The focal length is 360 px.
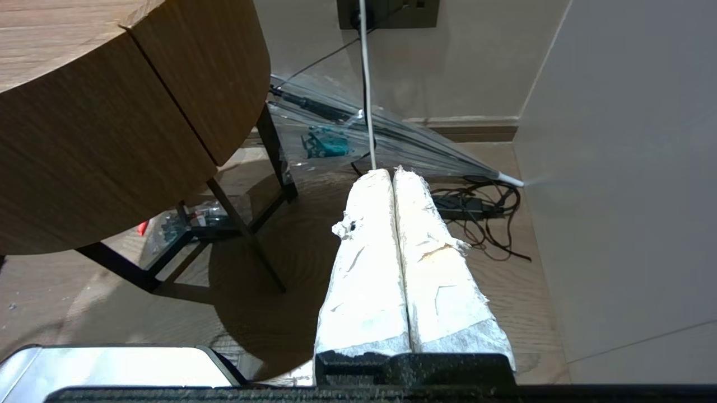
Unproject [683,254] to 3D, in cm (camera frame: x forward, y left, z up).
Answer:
(38.3, -34.8, -5.5)

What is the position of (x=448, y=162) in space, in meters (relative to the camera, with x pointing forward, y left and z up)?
(0.810, -0.202, 0.092)

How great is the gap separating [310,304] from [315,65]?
19.12 inches

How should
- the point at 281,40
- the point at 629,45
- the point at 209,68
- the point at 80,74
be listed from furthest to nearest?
the point at 281,40
the point at 629,45
the point at 209,68
the point at 80,74

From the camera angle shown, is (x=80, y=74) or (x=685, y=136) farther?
(x=685, y=136)

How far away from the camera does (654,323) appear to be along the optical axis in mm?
429

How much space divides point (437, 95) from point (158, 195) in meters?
0.63

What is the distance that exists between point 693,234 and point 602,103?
9.04 inches

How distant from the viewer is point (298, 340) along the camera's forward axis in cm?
70.3

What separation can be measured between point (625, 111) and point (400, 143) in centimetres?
41.2

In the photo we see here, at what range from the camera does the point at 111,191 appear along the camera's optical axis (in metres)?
0.29

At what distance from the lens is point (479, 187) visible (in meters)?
0.83

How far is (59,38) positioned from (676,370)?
2.115 ft

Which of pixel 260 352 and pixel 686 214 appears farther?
pixel 260 352

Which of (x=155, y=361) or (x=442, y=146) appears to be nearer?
(x=155, y=361)

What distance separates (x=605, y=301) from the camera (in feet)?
1.73

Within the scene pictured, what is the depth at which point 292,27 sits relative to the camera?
0.66 metres

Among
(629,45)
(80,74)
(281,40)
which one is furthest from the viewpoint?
(281,40)

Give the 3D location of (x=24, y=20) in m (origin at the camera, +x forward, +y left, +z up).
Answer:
(0.244, 0.224, 0.123)

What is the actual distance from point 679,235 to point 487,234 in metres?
0.39

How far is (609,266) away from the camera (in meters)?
0.51

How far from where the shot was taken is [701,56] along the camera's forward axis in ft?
1.16

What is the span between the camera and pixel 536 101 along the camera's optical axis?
2.418ft
